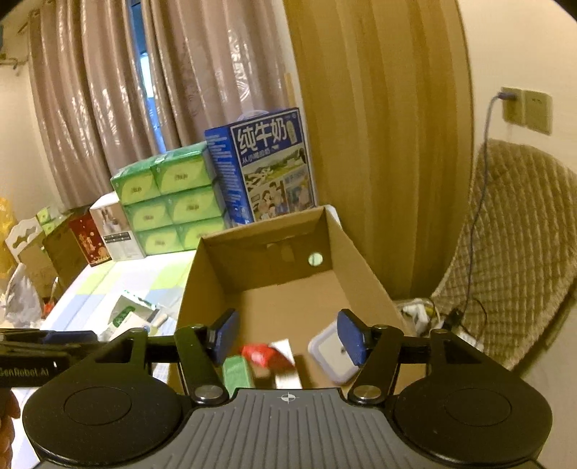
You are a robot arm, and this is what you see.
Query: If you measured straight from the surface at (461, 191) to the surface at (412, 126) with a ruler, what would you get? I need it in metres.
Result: 0.275 meters
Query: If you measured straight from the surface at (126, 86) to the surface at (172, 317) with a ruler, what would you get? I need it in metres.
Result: 1.469 meters
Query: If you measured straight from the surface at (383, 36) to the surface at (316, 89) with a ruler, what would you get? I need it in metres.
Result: 0.235 meters
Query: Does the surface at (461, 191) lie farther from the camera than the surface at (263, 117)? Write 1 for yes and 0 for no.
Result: 1
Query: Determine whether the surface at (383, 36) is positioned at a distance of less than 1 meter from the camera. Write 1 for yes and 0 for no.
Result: 1
